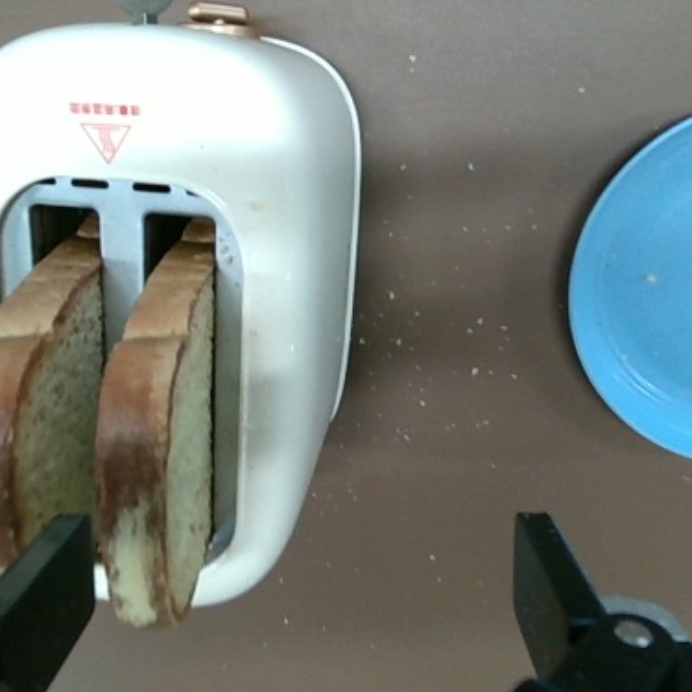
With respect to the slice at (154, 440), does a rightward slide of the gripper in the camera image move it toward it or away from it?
Away from it.
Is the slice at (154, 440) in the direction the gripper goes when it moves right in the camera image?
No.
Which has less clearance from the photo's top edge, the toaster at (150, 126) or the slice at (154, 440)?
The toaster.
